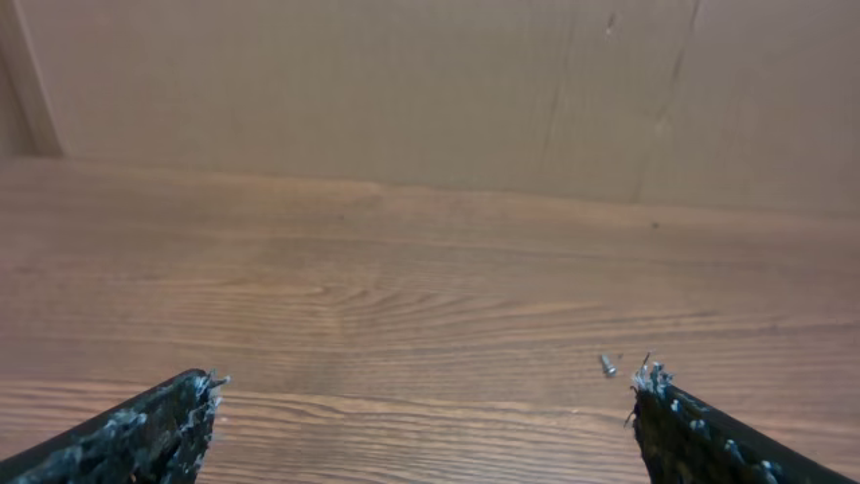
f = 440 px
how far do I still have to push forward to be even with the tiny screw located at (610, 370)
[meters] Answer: It's 0.190 m.
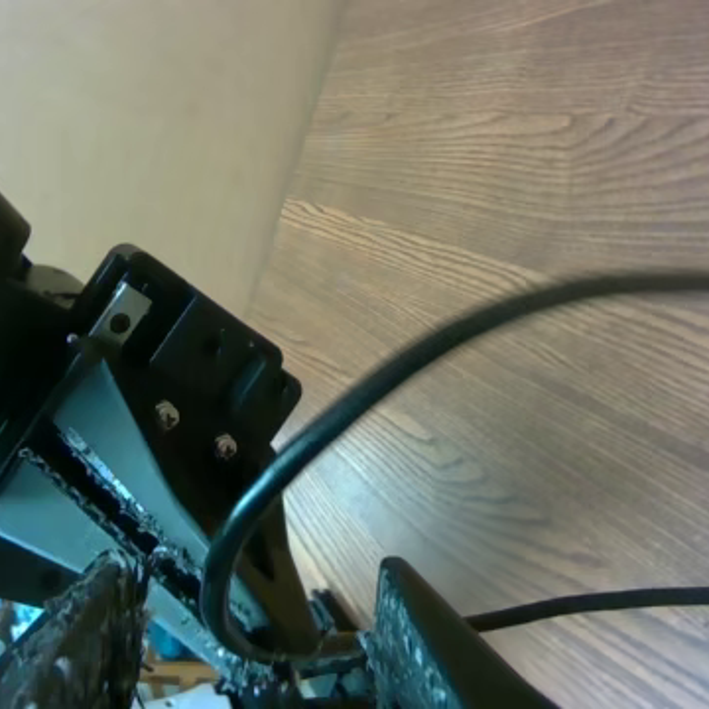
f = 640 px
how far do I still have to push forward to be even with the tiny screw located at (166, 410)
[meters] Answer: It's 0.068 m.
